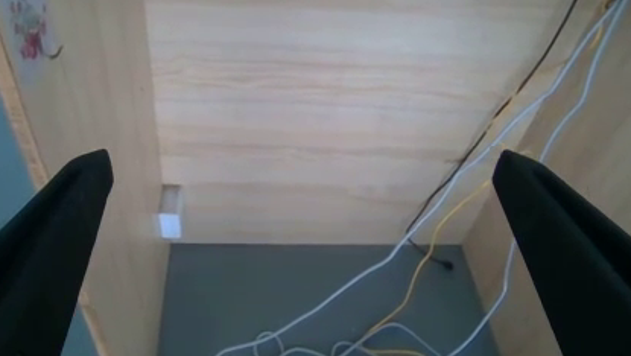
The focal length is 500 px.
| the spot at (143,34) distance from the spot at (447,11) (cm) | 48.1 |
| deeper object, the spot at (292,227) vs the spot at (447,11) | spot at (292,227) |
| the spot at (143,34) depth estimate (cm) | 75.1 |
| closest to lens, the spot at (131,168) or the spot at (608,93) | spot at (131,168) |
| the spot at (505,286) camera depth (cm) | 112.5 |
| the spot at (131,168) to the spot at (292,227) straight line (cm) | 55.2 |
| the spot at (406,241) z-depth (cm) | 126.3 |
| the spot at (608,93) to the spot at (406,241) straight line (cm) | 54.9 |
